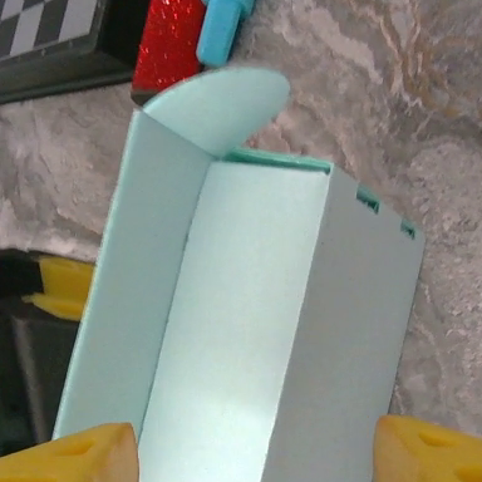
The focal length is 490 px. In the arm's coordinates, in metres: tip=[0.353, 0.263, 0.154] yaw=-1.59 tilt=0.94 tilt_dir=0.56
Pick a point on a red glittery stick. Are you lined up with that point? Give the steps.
Red glittery stick: at (166, 62)
Going straight down, the gripper lands at: (456, 421)
Offset right in the picture ≈ -0.131 m
Offset up in the picture ≈ 0.210 m
Picture right, in the arm's axes = (cos(yaw), sin(yaw)) = (cos(-1.59), sin(-1.59)) = (-0.019, -1.000)
Picture up, in the arm's axes = (-sin(yaw), cos(yaw)) = (1.000, -0.019)
Move = offset right × picture right + offset up × picture up = -0.131 × (-0.019, -1.000) + 0.210 × (1.000, -0.019) = (0.212, 0.127) m
Target = tip + move = (0.353, 0.263) + (0.212, 0.127) = (0.565, 0.390) m
Distance to move = √(0.212² + 0.127²) = 0.247 m
Lined up (within 0.02 m)? 0.247 ≥ 0.02, so no
